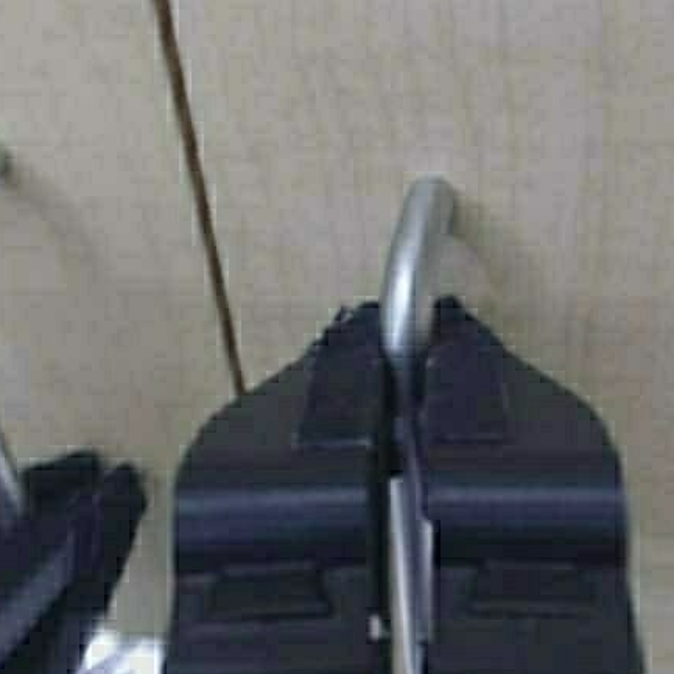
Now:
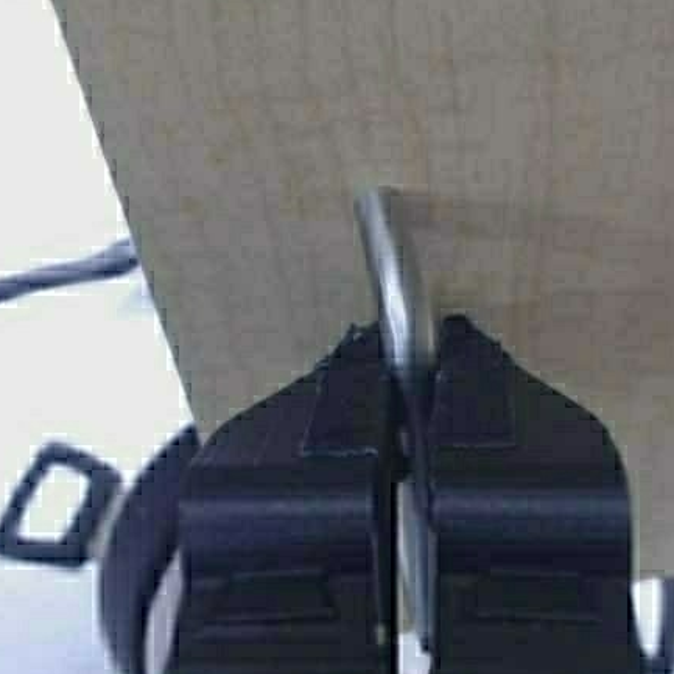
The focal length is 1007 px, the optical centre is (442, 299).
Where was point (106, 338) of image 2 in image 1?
out of view
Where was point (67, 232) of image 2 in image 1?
out of view
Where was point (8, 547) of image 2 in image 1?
out of view
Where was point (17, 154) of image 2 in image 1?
out of view
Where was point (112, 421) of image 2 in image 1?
out of view
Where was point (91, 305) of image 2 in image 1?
out of view
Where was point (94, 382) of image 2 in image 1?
out of view
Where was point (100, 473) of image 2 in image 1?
out of view
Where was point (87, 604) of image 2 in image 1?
out of view
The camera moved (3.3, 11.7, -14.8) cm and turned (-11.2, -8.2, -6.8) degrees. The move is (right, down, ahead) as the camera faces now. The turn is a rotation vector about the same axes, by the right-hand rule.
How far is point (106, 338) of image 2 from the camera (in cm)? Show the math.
Same point in image 1: out of view, so can't triangulate
Estimated depth ≈ 76.4 cm
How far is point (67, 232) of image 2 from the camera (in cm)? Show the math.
Same point in image 1: out of view, so can't triangulate
Estimated depth ≈ 85.1 cm
